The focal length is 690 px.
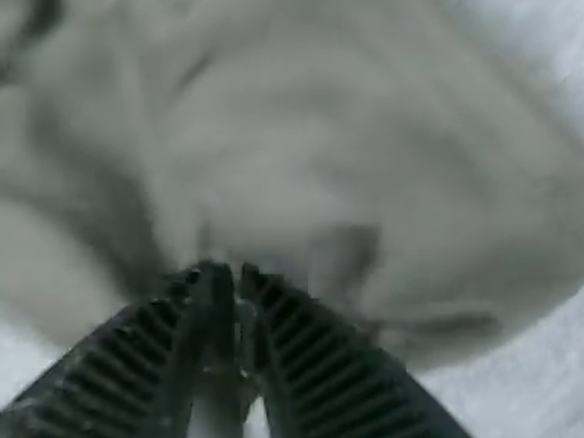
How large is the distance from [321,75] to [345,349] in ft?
0.237

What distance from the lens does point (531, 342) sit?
0.228 m

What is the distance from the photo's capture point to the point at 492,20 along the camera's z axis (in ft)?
0.581

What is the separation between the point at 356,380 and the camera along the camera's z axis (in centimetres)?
10.3

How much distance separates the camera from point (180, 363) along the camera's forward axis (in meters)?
0.106

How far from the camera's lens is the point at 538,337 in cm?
22.7

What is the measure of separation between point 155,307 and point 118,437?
3.2cm

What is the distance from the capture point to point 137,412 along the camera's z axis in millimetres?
93

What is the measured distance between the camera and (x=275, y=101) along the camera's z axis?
0.520ft

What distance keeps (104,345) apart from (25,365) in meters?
0.136

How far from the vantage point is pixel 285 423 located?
0.315 feet

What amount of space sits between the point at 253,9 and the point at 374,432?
0.328ft

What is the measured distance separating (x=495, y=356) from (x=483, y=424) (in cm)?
3.0

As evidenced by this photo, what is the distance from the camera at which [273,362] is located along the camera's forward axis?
0.107m

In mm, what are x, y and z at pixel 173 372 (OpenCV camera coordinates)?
(-17, 23, 103)

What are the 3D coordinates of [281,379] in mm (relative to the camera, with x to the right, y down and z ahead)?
(-2, 23, 103)

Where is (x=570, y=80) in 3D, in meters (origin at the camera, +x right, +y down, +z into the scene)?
(0.074, -0.037, 0.185)
